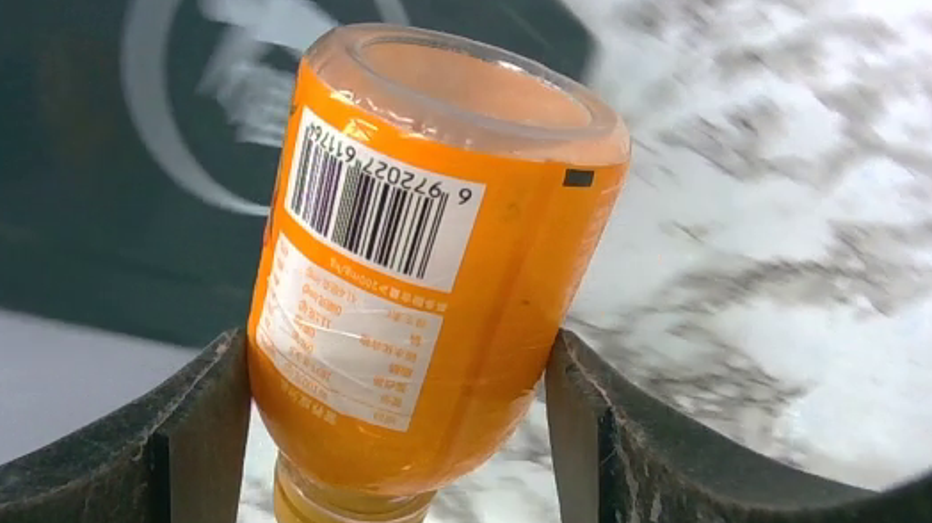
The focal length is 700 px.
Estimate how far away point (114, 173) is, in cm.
28.2
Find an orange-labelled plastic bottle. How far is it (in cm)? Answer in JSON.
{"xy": [452, 175], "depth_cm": 10.6}
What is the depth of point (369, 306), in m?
0.117
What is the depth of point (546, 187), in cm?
10.9
